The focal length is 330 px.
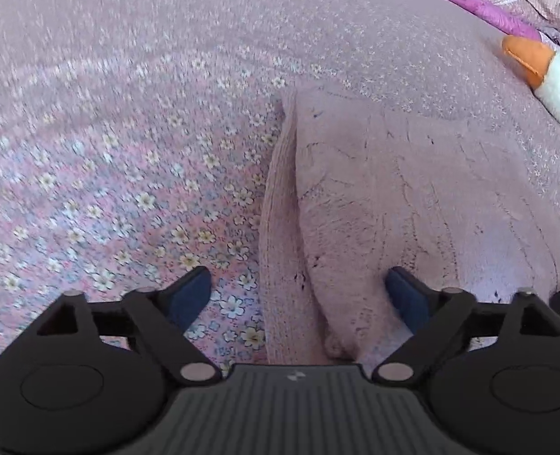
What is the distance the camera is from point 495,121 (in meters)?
0.381

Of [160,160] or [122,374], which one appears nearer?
[122,374]

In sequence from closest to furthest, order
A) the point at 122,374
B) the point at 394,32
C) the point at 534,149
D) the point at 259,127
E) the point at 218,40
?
1. the point at 122,374
2. the point at 259,127
3. the point at 218,40
4. the point at 534,149
5. the point at 394,32

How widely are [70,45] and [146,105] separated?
0.484ft

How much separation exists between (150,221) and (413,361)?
0.589 ft

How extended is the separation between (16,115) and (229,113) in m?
0.195

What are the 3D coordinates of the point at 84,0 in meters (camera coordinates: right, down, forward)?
(-0.273, -0.297, 0.321)

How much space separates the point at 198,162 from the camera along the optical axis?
232mm

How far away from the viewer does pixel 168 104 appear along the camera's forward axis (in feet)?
0.837

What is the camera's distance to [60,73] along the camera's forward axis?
9.69 inches

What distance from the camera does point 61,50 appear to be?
0.263 m

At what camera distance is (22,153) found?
0.199 metres

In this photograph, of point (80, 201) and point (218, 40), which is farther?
point (218, 40)

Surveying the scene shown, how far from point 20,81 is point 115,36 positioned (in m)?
0.115

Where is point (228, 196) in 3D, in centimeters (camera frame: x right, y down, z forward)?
(-3.5, -2.0, 22.4)

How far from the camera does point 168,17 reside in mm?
325

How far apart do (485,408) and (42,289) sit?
0.699 feet

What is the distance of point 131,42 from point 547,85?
2.203 feet

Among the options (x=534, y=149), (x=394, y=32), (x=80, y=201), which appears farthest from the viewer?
(x=394, y=32)

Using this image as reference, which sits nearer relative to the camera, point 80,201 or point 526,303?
point 526,303

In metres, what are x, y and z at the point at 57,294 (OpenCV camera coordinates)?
(-0.131, 0.042, 0.164)

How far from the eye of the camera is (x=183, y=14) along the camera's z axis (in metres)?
0.334

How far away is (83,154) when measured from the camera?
8.38 inches
